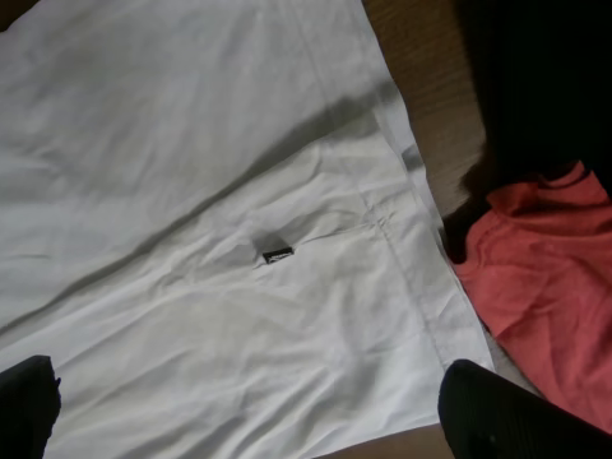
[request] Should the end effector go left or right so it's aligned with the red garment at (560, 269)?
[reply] Right.
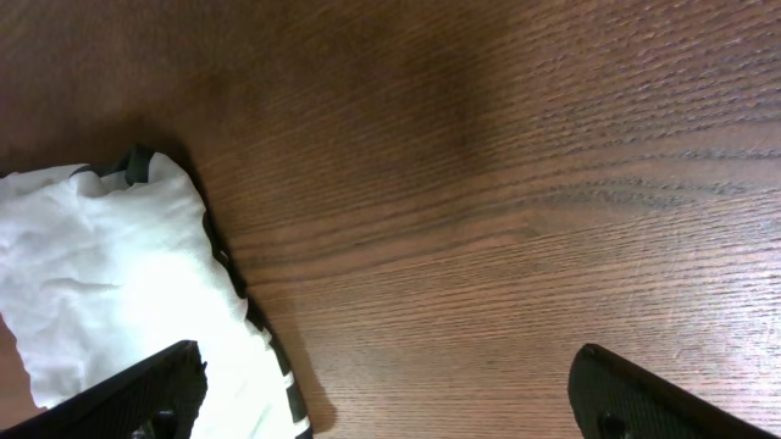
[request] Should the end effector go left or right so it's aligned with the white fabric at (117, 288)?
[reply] Left.
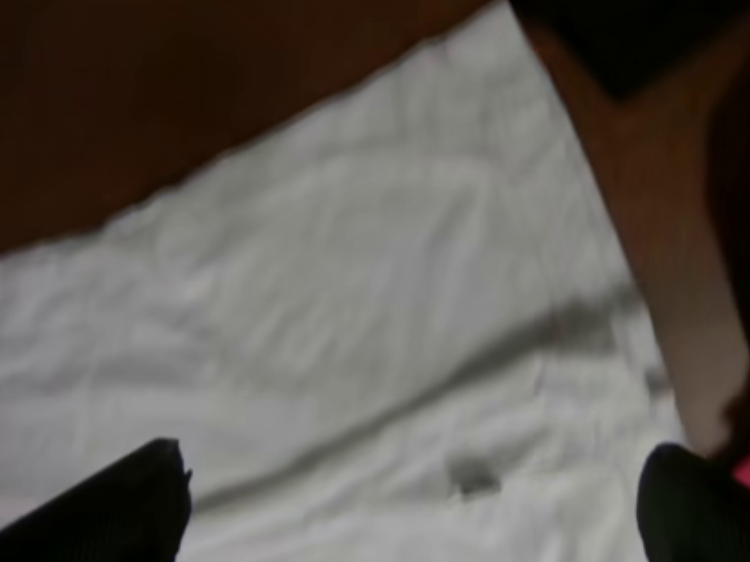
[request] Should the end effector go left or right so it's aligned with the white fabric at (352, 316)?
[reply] Left.
